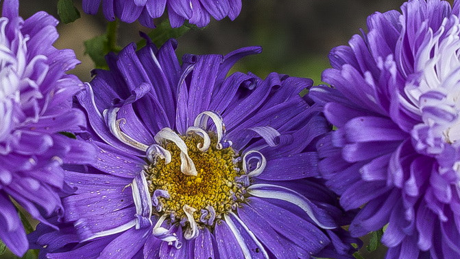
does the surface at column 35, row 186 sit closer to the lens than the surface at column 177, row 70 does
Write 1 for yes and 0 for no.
1
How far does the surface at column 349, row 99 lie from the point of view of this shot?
The surface at column 349, row 99 appears at a camera distance of 274 millimetres.
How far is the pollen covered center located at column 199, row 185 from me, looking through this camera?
The estimated depth of the pollen covered center located at column 199, row 185 from the camera is 302 millimetres.
